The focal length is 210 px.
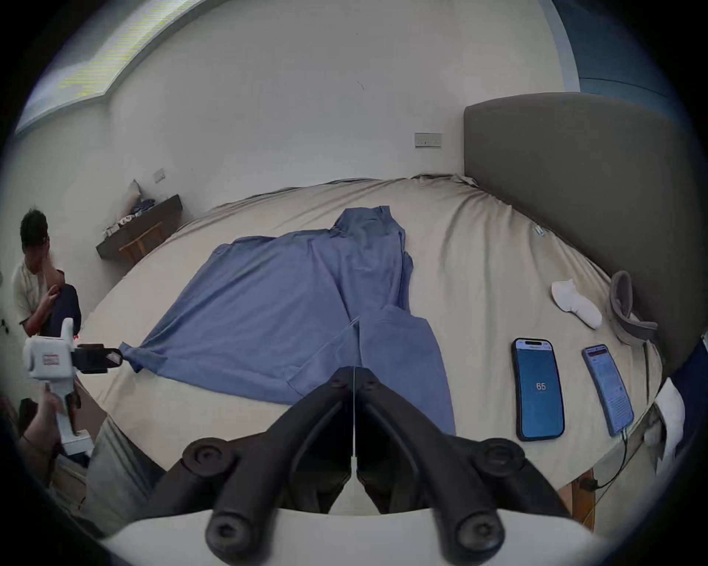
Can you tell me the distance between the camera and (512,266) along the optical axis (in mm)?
386

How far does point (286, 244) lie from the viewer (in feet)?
1.877

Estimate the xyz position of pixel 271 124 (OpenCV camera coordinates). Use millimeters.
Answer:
(-539, -1038, 1041)

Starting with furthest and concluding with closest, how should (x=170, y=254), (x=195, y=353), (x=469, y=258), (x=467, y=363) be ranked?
1. (x=170, y=254)
2. (x=469, y=258)
3. (x=195, y=353)
4. (x=467, y=363)

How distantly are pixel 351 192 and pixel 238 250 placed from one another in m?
0.642

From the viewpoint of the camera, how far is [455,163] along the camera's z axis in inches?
45.53

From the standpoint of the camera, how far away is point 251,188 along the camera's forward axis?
4.324ft

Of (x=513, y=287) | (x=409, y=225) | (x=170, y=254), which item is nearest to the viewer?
(x=513, y=287)

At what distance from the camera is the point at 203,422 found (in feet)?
0.655

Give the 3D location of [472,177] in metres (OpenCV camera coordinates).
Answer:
(0.730, -0.654, 1.053)

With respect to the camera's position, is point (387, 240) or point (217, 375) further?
point (387, 240)

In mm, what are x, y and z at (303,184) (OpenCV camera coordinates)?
(-347, -681, 1312)

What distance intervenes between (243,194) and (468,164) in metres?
1.584

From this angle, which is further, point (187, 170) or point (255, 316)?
point (187, 170)

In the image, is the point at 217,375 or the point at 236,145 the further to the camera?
the point at 236,145

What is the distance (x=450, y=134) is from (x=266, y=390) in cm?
154.6

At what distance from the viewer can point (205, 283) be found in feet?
1.542

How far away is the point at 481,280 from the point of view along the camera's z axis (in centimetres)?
36.6

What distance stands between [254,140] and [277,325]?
1.399 meters

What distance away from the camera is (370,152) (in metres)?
1.166

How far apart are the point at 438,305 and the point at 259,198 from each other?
1329 mm

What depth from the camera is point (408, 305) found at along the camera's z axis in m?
0.342

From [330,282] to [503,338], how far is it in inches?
12.83
